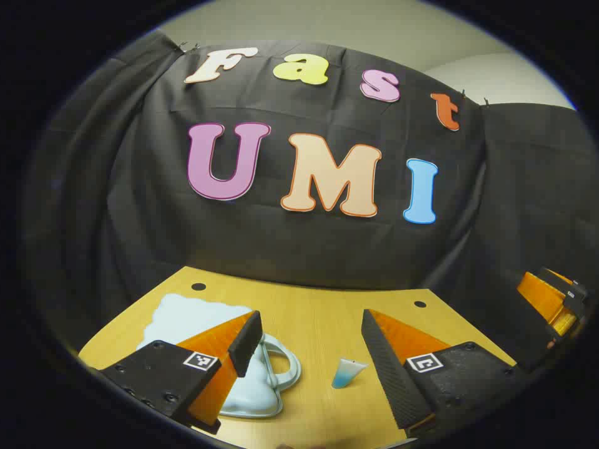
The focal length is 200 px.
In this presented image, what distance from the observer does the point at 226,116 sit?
591 millimetres

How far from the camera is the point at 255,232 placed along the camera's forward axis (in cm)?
68.1

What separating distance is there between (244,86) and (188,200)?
540 mm

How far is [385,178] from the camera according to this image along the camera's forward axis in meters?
0.655

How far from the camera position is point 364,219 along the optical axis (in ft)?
2.198

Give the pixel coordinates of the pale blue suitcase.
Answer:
(197, 321)

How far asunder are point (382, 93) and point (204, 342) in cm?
93.0

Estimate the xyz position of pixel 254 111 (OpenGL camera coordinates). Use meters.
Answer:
(-0.170, 0.455, -0.596)

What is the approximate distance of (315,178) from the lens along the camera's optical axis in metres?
0.641

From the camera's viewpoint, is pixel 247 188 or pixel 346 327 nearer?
pixel 346 327

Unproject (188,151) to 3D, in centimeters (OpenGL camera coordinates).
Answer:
(-41.2, 30.1, -60.6)

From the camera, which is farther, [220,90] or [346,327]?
[220,90]

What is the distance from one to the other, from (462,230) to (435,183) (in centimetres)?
29.1

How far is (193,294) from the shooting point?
21.70 inches

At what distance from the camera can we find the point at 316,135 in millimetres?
617

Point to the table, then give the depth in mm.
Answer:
(322, 311), 563 mm

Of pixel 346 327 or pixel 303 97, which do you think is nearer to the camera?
pixel 346 327

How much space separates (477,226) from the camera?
639 millimetres

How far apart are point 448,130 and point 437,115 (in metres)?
0.097
